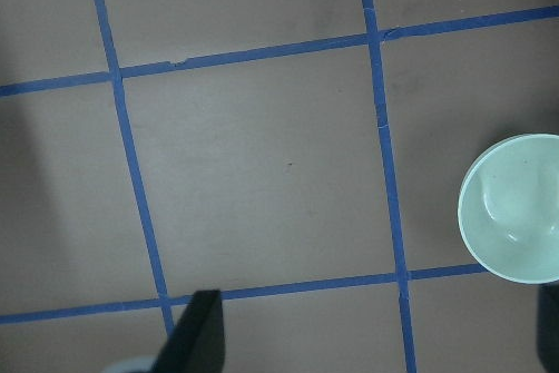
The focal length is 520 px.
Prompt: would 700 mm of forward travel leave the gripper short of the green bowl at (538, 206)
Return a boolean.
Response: false

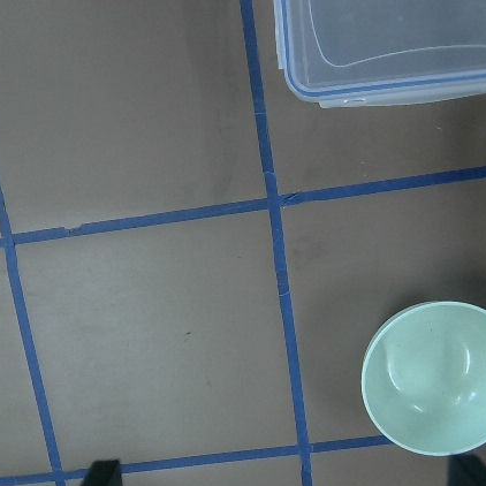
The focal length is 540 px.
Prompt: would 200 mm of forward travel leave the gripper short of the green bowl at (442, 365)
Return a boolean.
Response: true

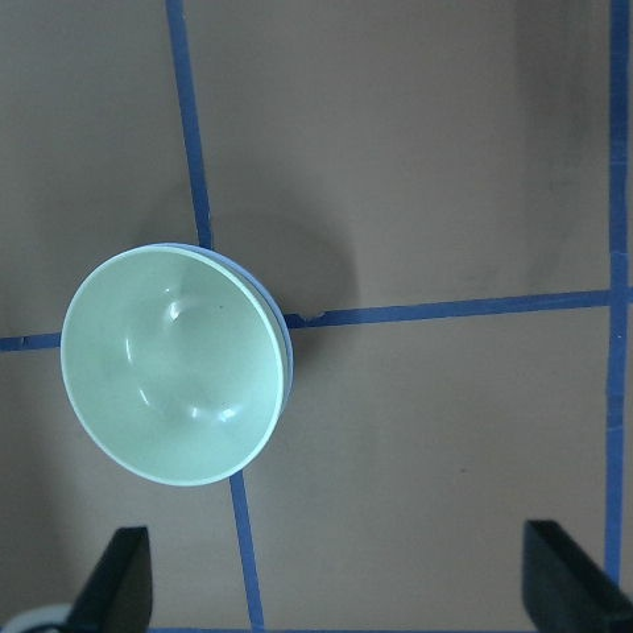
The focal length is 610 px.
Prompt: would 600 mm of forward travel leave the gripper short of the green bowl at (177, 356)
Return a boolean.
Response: false

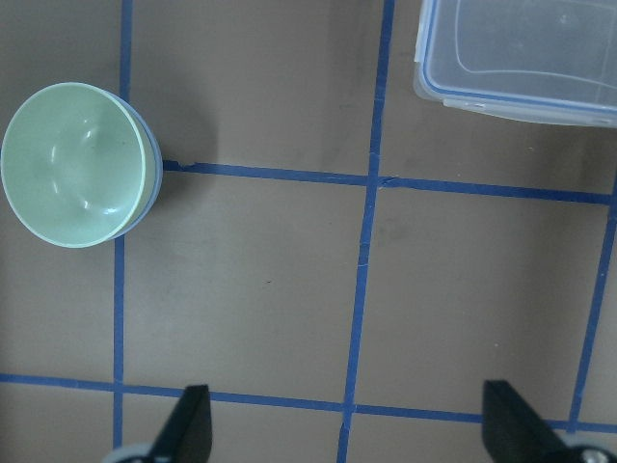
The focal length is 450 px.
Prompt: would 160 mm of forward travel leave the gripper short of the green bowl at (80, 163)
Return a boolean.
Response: true

